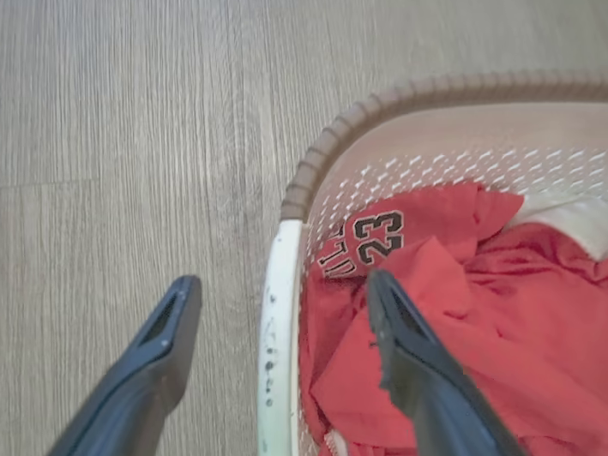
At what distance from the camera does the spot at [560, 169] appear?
24.9cm
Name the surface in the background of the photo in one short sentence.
The background is a greyish floor with a wood-grain look.
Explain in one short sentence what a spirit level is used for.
A spirit level is used to check whether a surface is perfectly horizontal or vertical.
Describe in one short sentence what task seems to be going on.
The gripper seems to be handling clothes in a laundry basket, either picking them up or putting them in.
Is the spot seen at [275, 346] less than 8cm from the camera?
no
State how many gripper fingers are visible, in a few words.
Two gripper fingers
